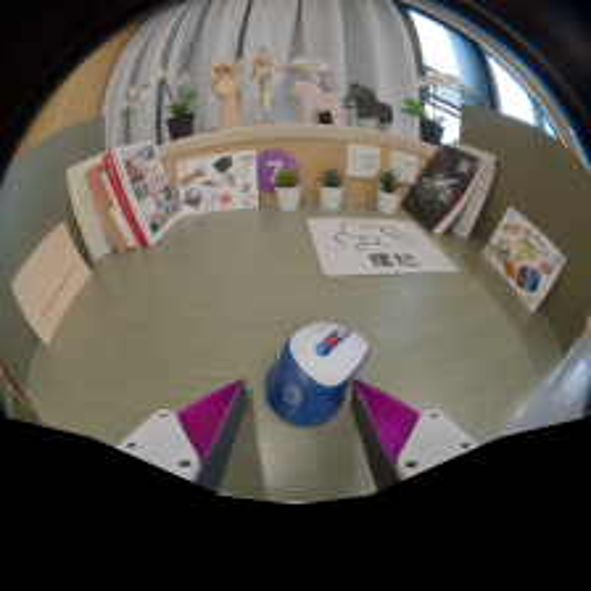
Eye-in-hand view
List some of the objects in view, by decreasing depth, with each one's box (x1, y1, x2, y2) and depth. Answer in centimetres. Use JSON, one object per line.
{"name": "small potted succulent", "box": [377, 169, 401, 214], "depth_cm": 50.7}
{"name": "sticker sheet", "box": [177, 150, 259, 216], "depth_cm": 49.8}
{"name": "small potted succulent", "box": [319, 169, 343, 208], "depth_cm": 49.4}
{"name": "small potted succulent", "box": [274, 169, 301, 211], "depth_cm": 48.8}
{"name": "book", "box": [404, 145, 480, 235], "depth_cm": 42.5}
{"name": "sticker sheet", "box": [309, 219, 456, 277], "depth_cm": 38.8}
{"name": "book", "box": [103, 140, 182, 248], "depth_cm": 37.9}
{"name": "blue and white mouse", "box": [266, 322, 369, 425], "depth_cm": 16.5}

